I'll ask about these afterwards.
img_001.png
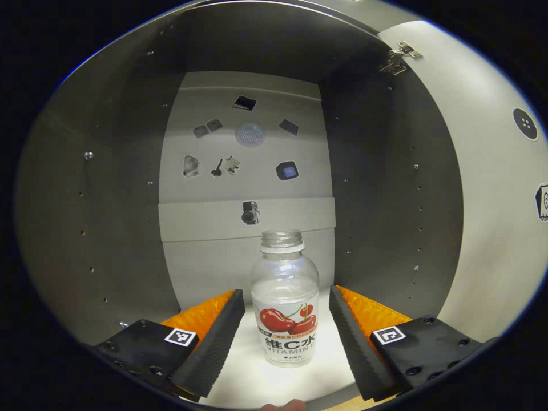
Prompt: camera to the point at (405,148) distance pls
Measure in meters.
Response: About 0.203 meters

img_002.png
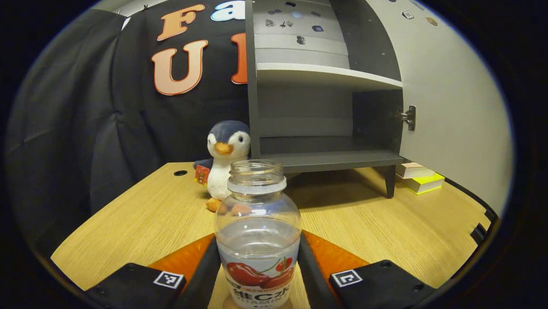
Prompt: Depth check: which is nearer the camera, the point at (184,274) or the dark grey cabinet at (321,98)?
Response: The point at (184,274)

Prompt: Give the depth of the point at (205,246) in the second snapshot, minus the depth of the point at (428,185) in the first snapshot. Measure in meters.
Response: -0.063 meters

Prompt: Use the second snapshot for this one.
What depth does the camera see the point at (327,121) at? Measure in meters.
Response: About 0.551 meters

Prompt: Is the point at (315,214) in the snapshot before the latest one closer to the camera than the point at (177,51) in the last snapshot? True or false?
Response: True

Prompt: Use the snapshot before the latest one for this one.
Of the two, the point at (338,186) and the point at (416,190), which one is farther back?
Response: The point at (338,186)

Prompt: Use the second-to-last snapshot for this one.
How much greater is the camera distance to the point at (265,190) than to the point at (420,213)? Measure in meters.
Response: About 0.157 meters

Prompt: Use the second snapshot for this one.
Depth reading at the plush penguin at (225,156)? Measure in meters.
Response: About 0.350 meters

